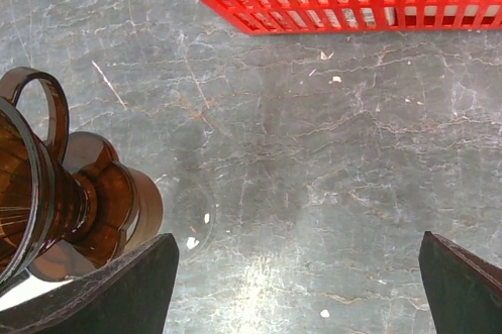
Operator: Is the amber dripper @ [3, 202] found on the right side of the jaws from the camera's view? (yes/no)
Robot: No.
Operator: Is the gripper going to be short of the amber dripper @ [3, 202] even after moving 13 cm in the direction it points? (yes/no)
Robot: No.
